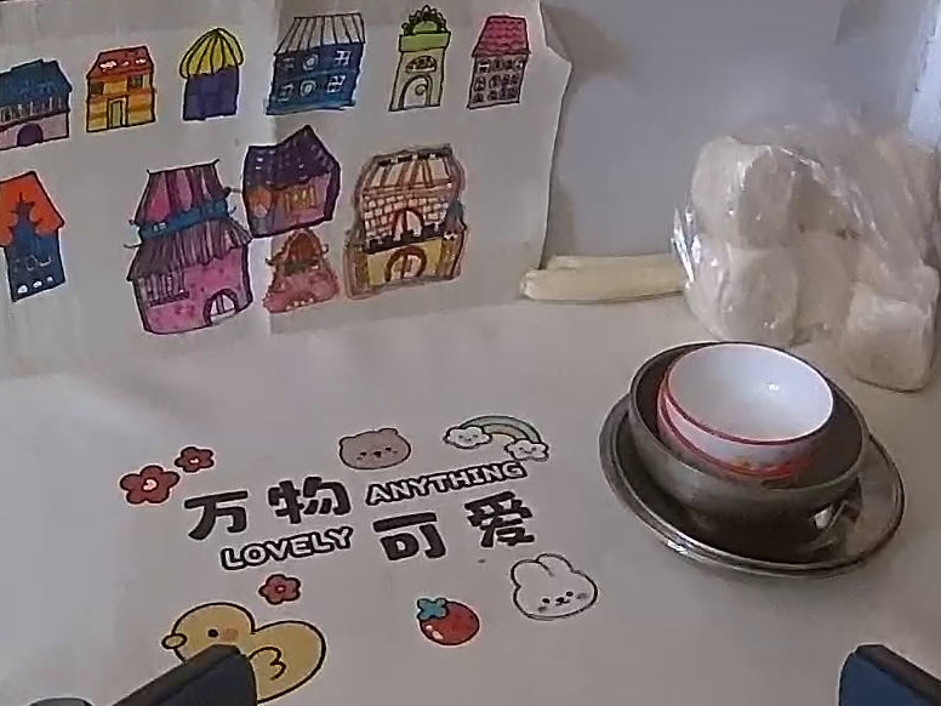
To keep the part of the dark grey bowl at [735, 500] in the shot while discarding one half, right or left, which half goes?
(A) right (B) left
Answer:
B
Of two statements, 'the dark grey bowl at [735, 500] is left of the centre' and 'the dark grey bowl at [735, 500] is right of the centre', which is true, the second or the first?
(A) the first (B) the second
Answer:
B
